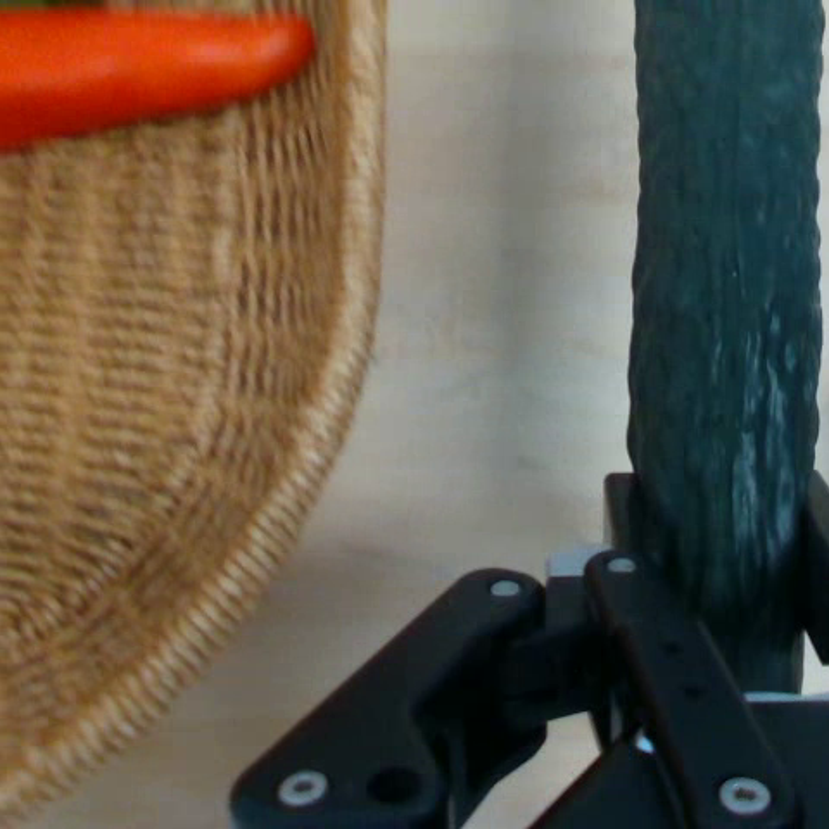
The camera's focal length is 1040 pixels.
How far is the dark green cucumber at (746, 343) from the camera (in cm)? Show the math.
Physical size: about 3.1 cm
Opposite edges: (633, 342), (821, 345)
Apparent size = sqrt((821 - 633)^2 + (345 - 342)^2) = 188 px
Distance from the camera = focal length * physical size / apparent size = 1040 * 3.1 / 188 = 17.1 cm
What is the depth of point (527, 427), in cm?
28.9
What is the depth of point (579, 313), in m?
0.300
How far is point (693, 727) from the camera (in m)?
0.104
